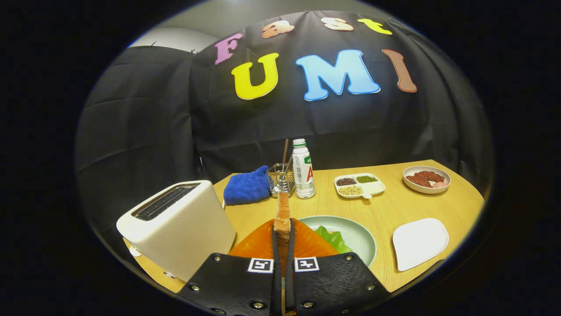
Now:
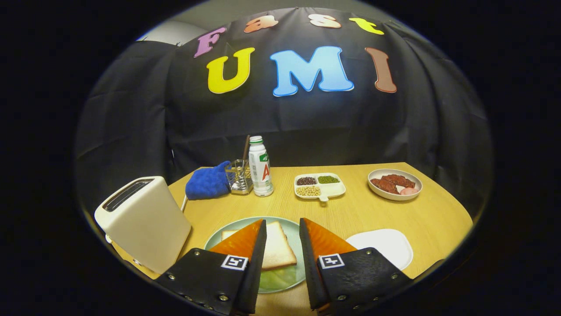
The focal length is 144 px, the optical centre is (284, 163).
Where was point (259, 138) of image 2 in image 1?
[302, 140]
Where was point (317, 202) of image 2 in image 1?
[360, 200]
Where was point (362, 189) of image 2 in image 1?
[398, 186]
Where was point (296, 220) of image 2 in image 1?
[347, 218]
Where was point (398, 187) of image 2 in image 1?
[430, 182]
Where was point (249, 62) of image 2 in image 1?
[275, 67]
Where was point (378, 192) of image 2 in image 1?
[413, 187]
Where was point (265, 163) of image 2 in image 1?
[310, 165]
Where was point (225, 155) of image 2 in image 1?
[261, 160]
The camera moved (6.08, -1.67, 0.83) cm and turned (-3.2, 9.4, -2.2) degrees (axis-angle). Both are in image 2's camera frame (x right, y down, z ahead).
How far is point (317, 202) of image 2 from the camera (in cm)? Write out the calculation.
In image 1: (360, 200)
Lens distortion: too large to triangulate
Depth by eye ≈ 38.9 cm
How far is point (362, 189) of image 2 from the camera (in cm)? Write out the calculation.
In image 1: (398, 186)
Lens distortion: too large to triangulate
Depth by eye ≈ 42.0 cm
